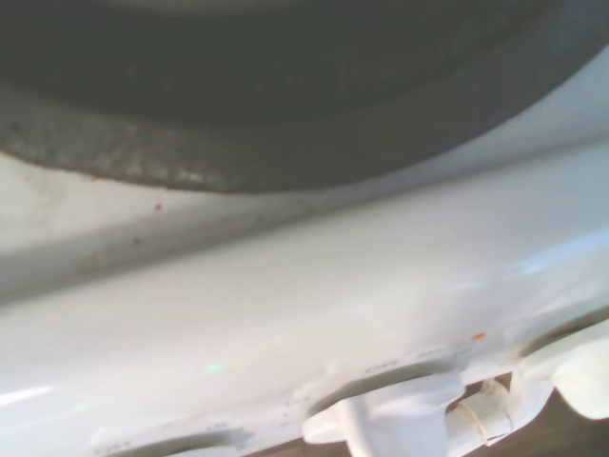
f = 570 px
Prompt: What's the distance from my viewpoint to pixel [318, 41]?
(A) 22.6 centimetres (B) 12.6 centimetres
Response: B

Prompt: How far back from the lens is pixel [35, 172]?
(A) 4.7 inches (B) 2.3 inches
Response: A

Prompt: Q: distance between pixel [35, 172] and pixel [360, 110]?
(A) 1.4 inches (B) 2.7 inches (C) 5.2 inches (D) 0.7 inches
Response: B

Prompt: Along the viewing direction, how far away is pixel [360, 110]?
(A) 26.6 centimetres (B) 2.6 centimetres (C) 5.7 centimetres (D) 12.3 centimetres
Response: D

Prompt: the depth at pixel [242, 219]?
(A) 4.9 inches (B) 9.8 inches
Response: A

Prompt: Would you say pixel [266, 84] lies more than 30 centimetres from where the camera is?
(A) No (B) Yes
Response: A

